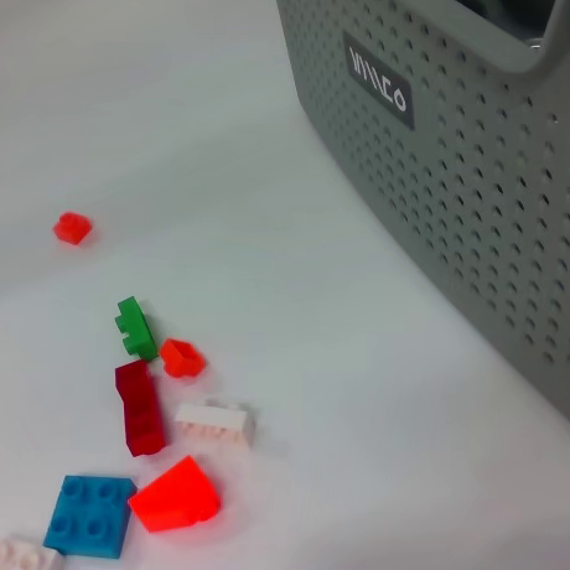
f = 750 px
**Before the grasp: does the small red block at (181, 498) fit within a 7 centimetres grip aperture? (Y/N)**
Y

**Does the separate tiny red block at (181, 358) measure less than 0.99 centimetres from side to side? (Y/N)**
N

